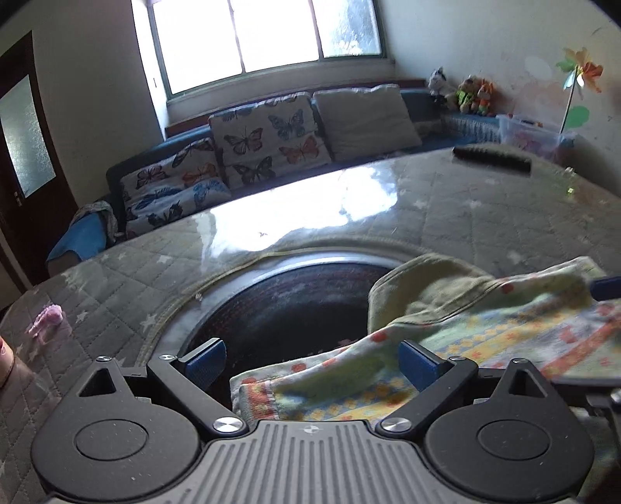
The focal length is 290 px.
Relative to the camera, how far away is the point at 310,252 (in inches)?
11.55

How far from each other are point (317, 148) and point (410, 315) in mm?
1547

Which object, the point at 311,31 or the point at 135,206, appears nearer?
the point at 135,206

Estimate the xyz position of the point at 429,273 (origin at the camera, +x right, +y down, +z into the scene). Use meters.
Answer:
(0.092, 0.000, 0.215)

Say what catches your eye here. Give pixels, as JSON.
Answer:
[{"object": "pink toy", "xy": [46, 319]}]

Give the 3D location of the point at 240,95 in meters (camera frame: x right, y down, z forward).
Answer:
(-0.590, -1.431, 1.955)

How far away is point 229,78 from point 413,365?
258.5cm

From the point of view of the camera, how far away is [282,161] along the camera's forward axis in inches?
59.07

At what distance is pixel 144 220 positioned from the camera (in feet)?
4.07

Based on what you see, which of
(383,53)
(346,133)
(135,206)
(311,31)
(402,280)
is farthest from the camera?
(383,53)

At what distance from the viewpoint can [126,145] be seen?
1.40m

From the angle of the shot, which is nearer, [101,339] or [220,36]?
[101,339]

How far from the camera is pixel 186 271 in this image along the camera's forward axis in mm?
304

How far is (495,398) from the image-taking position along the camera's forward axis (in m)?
0.06

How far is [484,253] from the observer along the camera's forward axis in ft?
0.79

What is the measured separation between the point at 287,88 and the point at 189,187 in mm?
1319

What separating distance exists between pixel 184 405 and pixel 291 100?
5.569ft

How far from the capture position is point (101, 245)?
114.3 centimetres
